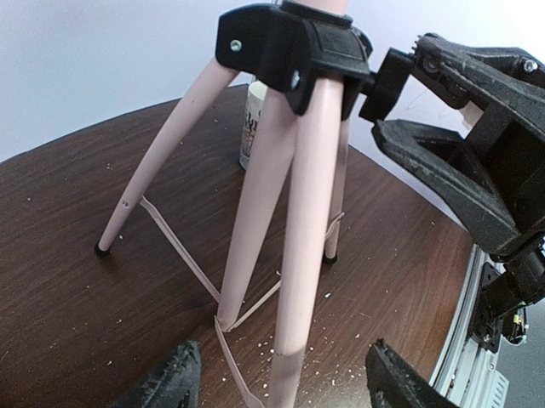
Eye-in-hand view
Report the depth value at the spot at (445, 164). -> 98 mm
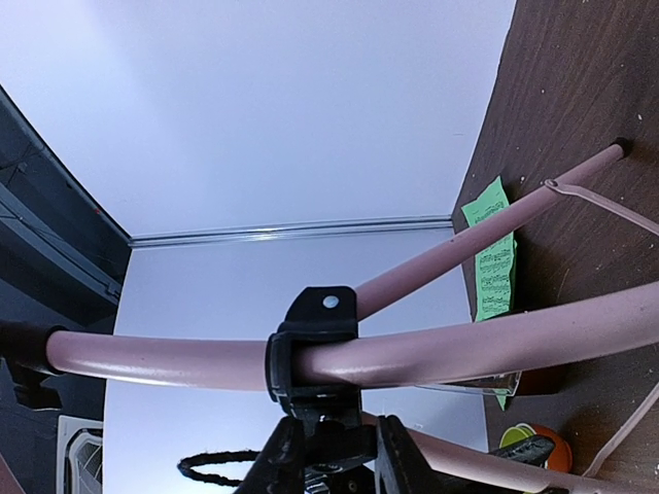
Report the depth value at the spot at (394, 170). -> 745 mm
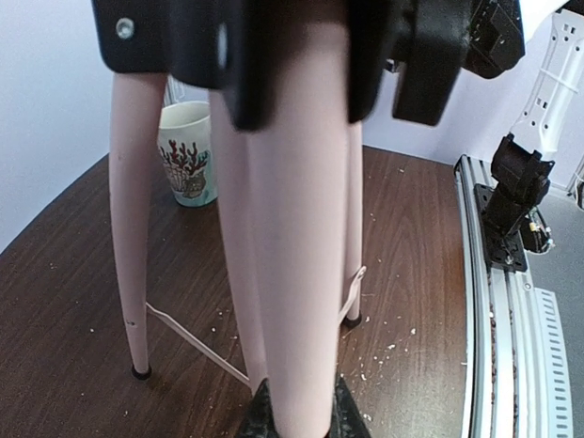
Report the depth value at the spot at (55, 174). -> 485 mm
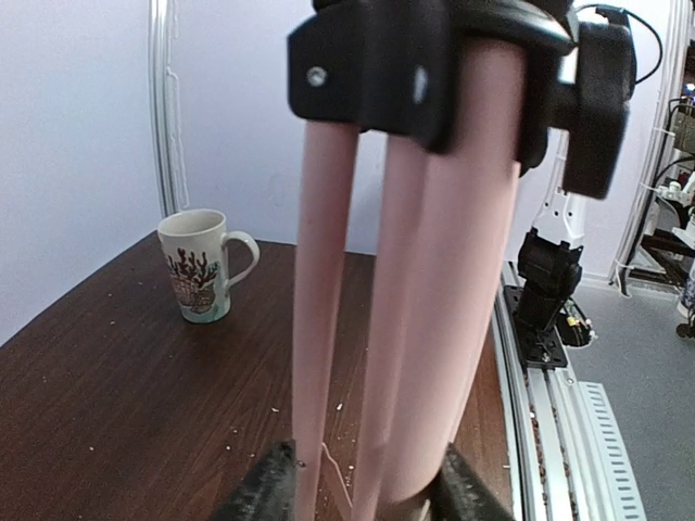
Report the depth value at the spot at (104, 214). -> 587 mm
